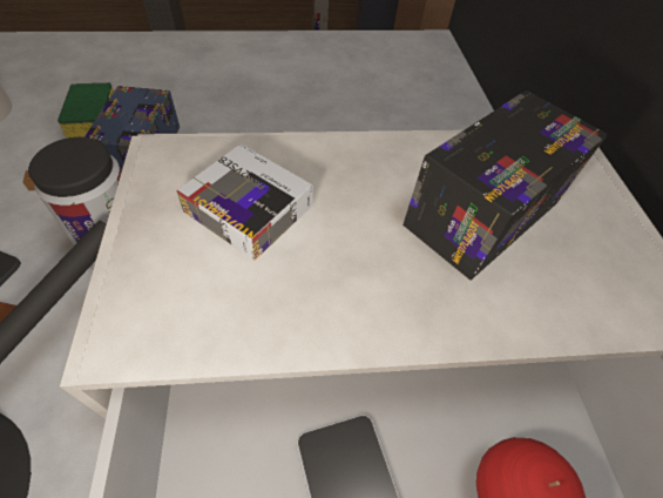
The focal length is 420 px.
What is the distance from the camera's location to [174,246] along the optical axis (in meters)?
0.32

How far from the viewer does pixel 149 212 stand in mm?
335

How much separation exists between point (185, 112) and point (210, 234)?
425 mm

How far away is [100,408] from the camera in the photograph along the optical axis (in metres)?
0.29

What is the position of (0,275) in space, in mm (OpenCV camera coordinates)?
(-375, 30, 463)

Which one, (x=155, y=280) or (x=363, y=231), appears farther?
(x=363, y=231)

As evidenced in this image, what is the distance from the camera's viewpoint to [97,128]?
535mm

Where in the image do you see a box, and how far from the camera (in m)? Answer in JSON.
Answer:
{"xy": [498, 180], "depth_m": 0.272}

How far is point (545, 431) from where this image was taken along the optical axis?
1.314 ft

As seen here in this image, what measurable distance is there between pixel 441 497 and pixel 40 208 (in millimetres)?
569

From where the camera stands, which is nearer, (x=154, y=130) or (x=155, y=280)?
(x=155, y=280)

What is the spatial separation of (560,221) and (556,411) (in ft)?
0.63

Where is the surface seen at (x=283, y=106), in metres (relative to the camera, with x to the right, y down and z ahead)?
(-0.080, -0.237, 0.693)

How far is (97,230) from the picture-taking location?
1.204ft

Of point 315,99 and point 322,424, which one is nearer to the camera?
point 322,424

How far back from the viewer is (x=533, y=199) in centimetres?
26.9

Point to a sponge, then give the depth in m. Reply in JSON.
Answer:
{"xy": [82, 107], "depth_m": 0.600}

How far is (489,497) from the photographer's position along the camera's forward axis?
32.2 centimetres

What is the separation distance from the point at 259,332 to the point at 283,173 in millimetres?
129
